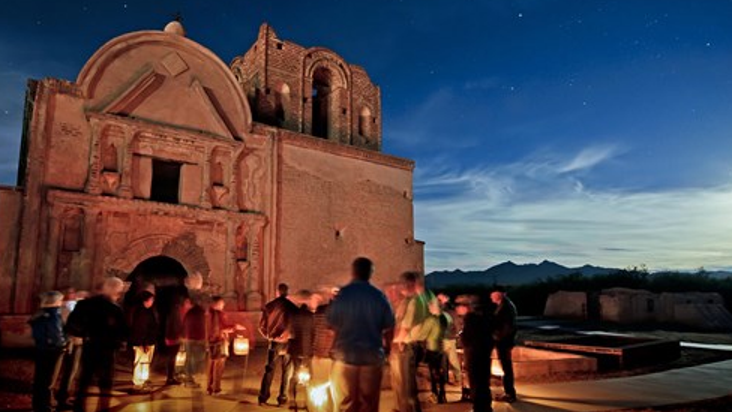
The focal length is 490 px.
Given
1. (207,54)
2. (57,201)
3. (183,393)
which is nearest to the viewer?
(183,393)

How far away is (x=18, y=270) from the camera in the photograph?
12406 mm

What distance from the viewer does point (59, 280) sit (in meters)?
12.8

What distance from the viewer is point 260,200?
53.3 feet

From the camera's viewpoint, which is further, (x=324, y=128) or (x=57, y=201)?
(x=324, y=128)

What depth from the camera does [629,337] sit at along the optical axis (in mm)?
13852

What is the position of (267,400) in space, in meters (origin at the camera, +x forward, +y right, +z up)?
(7.63, -1.50, -2.98)

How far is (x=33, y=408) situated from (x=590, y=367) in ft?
31.4

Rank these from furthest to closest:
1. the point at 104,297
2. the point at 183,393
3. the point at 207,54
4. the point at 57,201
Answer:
the point at 207,54
the point at 57,201
the point at 183,393
the point at 104,297

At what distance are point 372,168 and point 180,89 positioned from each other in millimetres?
7524

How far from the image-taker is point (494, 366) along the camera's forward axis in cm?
984

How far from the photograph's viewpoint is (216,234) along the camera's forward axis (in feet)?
50.0

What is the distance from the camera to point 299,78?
18860mm

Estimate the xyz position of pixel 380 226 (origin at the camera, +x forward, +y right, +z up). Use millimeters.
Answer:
(19166, 571, -818)

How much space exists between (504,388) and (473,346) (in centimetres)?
165

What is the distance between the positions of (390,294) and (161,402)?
32.1 feet

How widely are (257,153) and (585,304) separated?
21819 mm

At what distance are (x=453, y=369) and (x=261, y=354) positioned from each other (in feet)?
19.8

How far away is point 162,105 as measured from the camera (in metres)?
14.9

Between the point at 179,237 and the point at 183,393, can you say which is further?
the point at 179,237

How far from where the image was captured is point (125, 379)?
9.49 meters

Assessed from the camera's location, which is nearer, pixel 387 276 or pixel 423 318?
pixel 423 318

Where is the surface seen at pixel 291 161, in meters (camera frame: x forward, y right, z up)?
(17.20, -2.57, 1.57)
